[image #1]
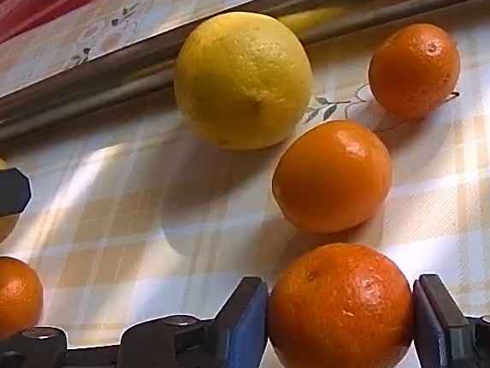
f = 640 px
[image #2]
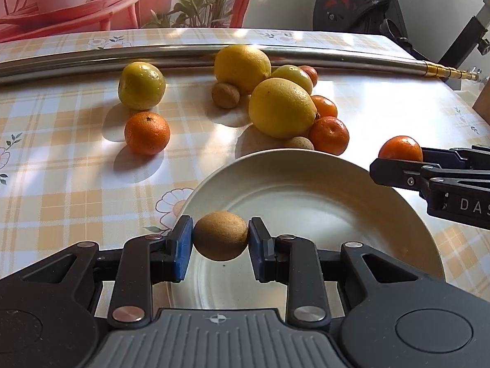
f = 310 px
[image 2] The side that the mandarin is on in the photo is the left.
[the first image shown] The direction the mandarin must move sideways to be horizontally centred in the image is left.
